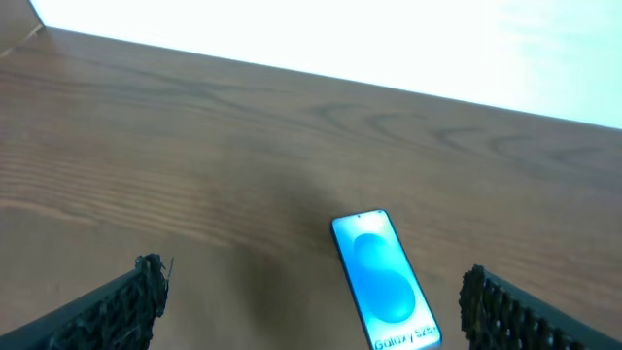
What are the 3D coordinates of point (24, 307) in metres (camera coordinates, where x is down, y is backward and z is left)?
(0.124, -0.294, 0.270)

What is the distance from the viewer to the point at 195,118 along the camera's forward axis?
0.470m

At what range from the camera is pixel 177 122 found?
0.459 metres

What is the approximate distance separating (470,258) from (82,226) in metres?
0.453

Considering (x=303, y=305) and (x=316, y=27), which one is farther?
(x=316, y=27)

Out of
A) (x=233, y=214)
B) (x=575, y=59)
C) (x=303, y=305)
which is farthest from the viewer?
(x=575, y=59)

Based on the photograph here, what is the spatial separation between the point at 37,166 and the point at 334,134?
0.390m

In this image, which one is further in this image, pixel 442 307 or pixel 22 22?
pixel 22 22

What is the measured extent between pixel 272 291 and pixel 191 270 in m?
0.088

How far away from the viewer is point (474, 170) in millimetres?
474

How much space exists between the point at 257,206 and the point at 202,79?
26.7 centimetres

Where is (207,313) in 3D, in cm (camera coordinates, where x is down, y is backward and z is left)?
(13.6, -31.0, 10.4)

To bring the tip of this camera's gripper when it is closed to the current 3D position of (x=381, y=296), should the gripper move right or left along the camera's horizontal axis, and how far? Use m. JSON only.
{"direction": "right", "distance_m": 0.073}

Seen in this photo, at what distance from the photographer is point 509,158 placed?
1.635 feet

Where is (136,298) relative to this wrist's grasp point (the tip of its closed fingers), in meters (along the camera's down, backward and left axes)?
(0.000, 0.009, 0.048)

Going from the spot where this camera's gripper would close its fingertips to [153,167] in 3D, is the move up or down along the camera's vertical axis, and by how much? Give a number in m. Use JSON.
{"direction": "up", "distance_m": 0.044}

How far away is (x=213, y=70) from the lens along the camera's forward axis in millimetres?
544

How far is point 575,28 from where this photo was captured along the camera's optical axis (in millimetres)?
460

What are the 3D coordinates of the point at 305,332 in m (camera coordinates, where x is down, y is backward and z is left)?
(0.154, -0.311, 0.007)

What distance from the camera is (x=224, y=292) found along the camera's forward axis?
324 millimetres

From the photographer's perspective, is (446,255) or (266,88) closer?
(446,255)

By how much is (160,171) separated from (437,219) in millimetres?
364

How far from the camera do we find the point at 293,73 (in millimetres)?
565

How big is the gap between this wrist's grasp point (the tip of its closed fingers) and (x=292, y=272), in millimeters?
261

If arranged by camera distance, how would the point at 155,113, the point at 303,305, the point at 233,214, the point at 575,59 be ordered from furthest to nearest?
the point at 575,59 → the point at 155,113 → the point at 233,214 → the point at 303,305

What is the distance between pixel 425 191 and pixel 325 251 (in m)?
0.173

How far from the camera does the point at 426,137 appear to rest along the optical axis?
1.657 ft
